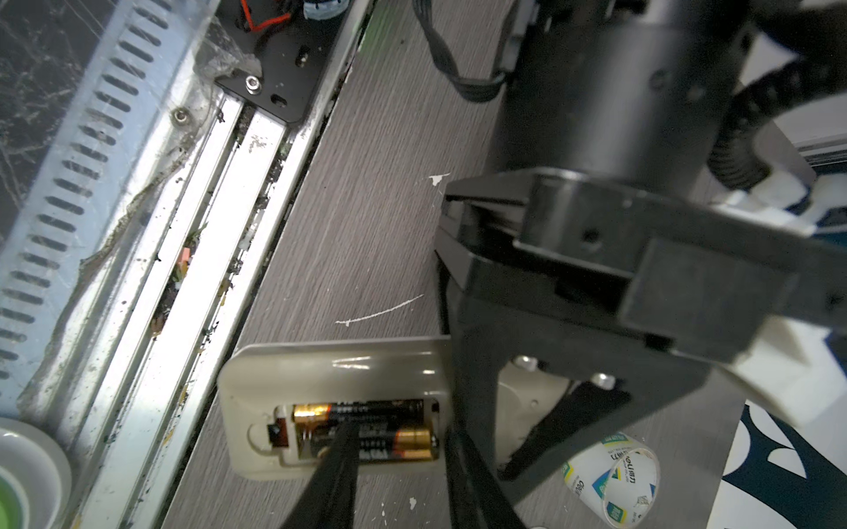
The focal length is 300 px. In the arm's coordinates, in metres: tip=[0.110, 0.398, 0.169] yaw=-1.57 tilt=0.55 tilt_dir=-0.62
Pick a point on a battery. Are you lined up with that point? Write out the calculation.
Battery: at (377, 410)
Spot straight below the gripper: (393, 425)
Offset right in the image ≈ -0.004 m
Offset up in the image ≈ 0.004 m
Image right, in the arm's axes = (cos(yaw), sin(yaw)) = (cos(-1.57), sin(-1.57)) = (0.001, -1.000)
Image up, in the arm's axes = (-sin(yaw), cos(yaw)) = (1.000, 0.001)
Move = offset right · image right + offset up · image up = -0.004 · (0.001, -1.000) + 0.004 · (1.000, 0.001) = (0.004, 0.004) m
Target = tip + move = (0.110, 0.398) + (0.004, 0.004) = (0.114, 0.402) m
Distance to move = √(0.004² + 0.004²) = 0.006 m
Lined up (within 0.02 m)? 0.006 < 0.02, so yes
